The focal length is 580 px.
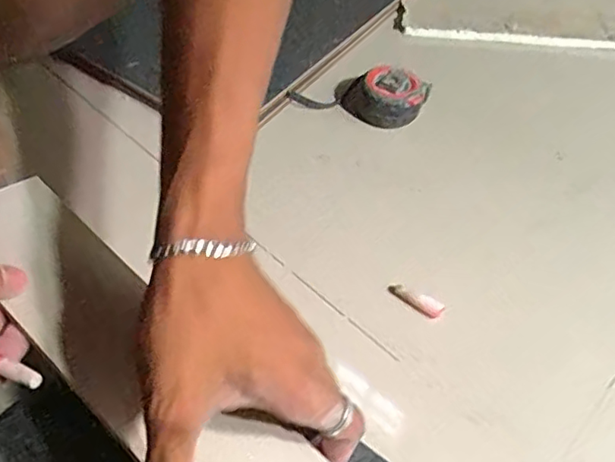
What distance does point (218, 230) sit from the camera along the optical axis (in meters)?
0.272

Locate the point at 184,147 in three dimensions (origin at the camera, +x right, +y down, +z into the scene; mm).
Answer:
(-59, -40, 280)

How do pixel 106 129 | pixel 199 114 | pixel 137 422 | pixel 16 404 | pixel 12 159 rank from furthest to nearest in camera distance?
pixel 106 129 > pixel 12 159 > pixel 16 404 > pixel 137 422 > pixel 199 114

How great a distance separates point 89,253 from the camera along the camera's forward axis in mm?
376

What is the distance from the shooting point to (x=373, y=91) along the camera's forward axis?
53.9 cm

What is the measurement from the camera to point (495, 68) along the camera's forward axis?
653 millimetres

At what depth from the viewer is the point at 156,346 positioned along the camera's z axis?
10.02 inches

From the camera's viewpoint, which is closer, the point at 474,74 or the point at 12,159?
the point at 12,159

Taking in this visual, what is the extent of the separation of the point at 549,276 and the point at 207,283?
0.452 metres

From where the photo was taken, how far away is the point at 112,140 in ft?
1.741

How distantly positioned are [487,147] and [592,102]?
122 millimetres

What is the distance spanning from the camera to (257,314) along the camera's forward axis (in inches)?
10.95

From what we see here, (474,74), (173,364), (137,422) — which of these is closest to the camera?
(173,364)

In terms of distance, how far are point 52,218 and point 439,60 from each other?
0.465 meters

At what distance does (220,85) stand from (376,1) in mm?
479

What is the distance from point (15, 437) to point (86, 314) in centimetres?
8.2

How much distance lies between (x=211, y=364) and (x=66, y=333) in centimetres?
12.3

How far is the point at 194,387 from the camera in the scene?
25.2 centimetres

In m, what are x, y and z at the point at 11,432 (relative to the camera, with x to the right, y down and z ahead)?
(-0.174, 0.118, 0.343)

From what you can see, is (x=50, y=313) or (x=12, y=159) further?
(x=12, y=159)

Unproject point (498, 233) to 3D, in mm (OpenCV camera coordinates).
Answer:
(216, 3, 660)

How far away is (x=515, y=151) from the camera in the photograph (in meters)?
0.629

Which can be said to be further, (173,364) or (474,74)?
(474,74)
